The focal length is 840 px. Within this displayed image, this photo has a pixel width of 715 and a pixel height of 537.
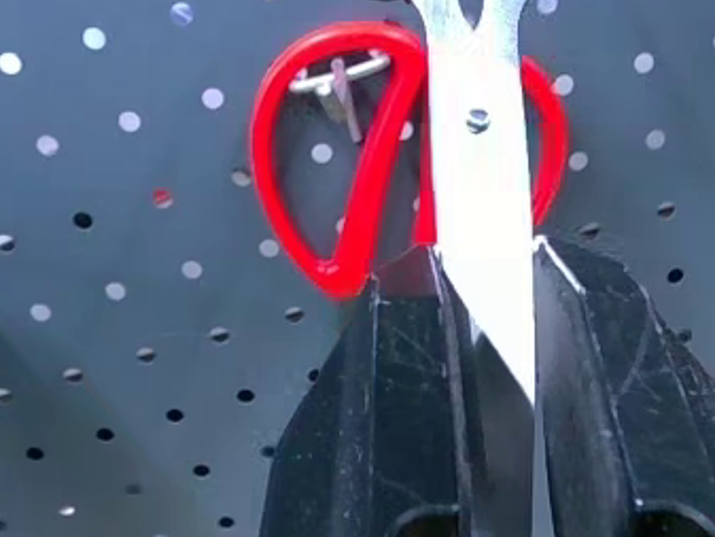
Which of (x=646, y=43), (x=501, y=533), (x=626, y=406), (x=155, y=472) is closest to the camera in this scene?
(x=626, y=406)

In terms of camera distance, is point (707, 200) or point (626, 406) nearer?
point (626, 406)

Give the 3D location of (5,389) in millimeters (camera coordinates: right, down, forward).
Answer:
(-115, 39, 285)

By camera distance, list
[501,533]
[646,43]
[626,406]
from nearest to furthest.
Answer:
[626,406] < [501,533] < [646,43]

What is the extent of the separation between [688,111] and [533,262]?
17.0 centimetres

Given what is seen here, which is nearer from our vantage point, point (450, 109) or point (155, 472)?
point (450, 109)

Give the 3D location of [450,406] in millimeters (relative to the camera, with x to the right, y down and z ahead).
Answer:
(8, 11, 69)

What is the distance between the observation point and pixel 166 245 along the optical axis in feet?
0.85

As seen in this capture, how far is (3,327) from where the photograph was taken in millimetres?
273

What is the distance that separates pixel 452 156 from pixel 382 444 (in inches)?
1.80

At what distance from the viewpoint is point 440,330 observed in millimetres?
79

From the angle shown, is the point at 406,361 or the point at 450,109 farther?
the point at 450,109

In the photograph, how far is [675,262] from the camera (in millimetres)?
264

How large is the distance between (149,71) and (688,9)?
0.507 feet

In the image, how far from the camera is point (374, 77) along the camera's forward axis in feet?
0.76

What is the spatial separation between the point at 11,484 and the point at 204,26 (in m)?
0.18

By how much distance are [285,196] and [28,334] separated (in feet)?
0.32

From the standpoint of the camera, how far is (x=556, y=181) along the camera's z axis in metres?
0.23

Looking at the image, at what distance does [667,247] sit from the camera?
0.26m

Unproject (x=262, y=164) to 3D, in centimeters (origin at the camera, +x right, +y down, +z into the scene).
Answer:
(-2.6, -2.9, 23.3)

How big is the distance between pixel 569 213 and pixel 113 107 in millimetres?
139

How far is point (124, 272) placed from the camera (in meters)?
0.27

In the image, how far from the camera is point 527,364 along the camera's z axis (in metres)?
0.10
